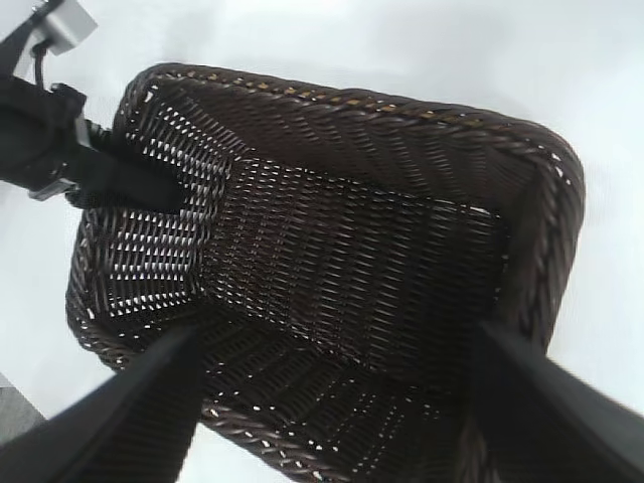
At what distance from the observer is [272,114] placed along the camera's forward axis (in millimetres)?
322

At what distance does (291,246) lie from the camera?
39.2 cm

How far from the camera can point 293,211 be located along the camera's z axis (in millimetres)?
400

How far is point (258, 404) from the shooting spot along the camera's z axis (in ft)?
0.94

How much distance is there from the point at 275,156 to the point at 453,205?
145mm

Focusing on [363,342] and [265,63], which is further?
[265,63]

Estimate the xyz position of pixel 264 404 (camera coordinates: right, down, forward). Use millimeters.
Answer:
(-34, 97, 288)

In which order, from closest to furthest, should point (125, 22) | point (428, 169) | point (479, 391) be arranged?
point (479, 391)
point (428, 169)
point (125, 22)

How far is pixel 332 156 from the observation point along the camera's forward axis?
34.8 centimetres

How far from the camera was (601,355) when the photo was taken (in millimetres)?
284

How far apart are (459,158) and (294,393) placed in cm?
16.3

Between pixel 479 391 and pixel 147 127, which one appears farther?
pixel 147 127

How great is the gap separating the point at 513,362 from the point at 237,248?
1.098ft

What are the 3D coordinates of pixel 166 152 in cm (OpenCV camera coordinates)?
(-11.6, -5.7, 37.8)

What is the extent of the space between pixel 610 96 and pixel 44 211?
538mm

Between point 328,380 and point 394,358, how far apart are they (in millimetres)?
45

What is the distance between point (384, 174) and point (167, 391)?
261 mm

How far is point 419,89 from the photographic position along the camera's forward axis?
0.38 m

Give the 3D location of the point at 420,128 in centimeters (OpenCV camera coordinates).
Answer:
(4.7, -5.1, 25.9)

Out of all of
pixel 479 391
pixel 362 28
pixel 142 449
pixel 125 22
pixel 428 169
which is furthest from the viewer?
pixel 125 22

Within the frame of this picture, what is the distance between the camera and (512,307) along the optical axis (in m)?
0.21

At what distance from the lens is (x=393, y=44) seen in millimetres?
402

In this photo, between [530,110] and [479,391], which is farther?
[530,110]
